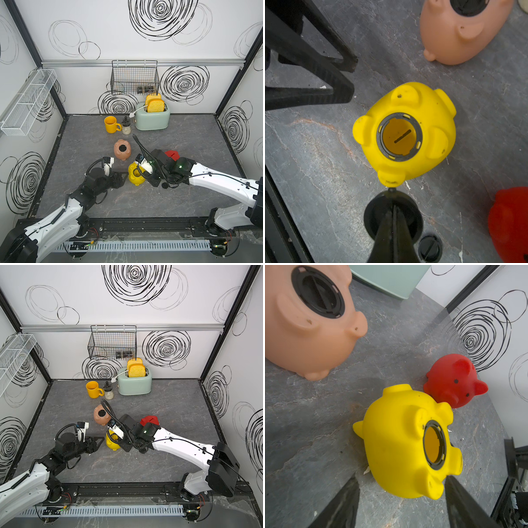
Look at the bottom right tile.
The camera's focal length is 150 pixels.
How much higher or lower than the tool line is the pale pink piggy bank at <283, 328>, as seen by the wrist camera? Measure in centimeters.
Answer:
Up 8 centimeters.
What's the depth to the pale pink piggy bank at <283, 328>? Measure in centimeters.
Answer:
Around 11 centimeters.
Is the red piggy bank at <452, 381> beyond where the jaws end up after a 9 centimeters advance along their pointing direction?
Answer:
Yep.
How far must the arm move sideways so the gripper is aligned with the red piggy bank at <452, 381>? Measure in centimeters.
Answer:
Right 10 centimeters.
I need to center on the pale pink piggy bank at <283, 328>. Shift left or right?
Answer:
Left.
